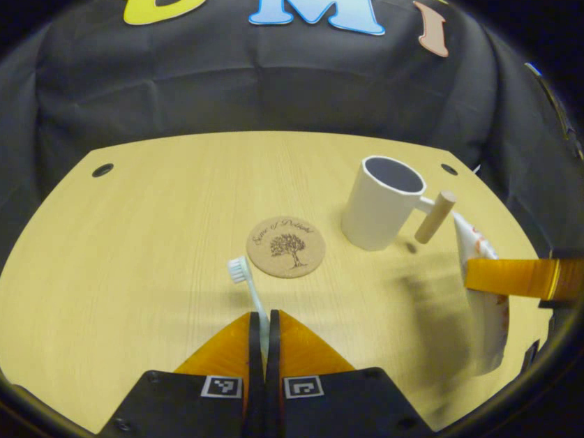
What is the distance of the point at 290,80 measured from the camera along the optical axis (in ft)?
1.82

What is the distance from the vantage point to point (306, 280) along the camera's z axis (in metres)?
0.25

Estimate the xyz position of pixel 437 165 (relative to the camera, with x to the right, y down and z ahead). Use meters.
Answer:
(0.438, -0.181, 0.547)

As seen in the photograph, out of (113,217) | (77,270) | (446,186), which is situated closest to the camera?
(77,270)

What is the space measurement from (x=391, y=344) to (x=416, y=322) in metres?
0.05

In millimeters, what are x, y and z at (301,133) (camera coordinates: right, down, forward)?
(32, -262, 564)

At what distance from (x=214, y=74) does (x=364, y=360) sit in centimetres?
79.3

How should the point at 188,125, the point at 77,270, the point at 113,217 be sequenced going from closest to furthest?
the point at 77,270, the point at 113,217, the point at 188,125

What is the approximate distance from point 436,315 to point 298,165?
1.244ft

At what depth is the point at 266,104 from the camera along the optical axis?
60.2cm

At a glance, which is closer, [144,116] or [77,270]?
[77,270]

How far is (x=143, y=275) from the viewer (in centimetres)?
21.8

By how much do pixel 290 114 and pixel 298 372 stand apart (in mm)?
716

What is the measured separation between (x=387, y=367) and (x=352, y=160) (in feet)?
1.47

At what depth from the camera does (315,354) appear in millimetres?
87

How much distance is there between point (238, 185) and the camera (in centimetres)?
36.3

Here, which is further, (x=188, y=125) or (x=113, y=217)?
(x=188, y=125)

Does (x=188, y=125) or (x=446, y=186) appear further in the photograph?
(x=188, y=125)

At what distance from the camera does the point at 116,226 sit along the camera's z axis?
0.875 ft

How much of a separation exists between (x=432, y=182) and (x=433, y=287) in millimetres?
330

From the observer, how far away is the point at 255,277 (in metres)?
0.24

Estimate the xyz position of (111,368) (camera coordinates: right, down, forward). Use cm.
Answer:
(-18.2, 18.0, 12.1)

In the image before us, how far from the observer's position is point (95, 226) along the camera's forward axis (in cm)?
26.0
